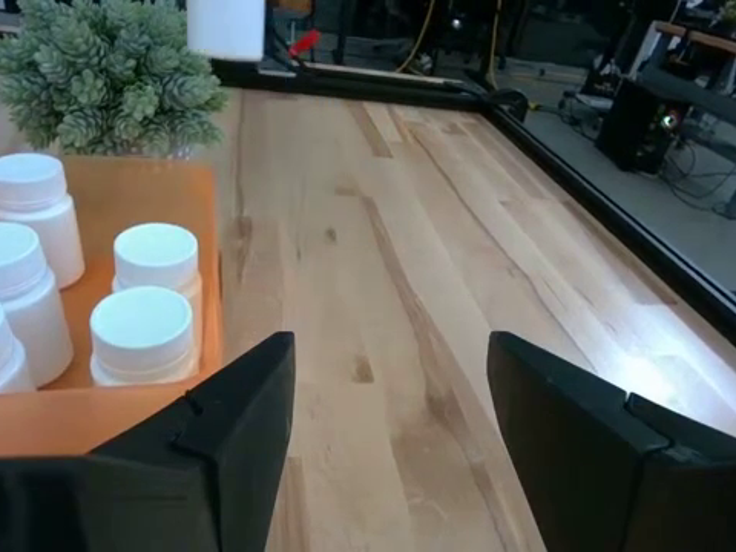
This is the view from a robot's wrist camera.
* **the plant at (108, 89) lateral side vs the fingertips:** Left.
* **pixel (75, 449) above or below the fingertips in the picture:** Below.
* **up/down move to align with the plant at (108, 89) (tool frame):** Up by 5.5 centimetres.
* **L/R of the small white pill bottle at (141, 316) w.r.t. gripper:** Left.
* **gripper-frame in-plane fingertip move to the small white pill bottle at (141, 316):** Left by 9.0 centimetres and down by 2.4 centimetres.
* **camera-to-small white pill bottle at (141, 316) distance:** 18.5 centimetres.
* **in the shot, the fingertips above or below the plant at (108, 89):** Below.
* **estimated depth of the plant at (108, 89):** 31.4 centimetres.
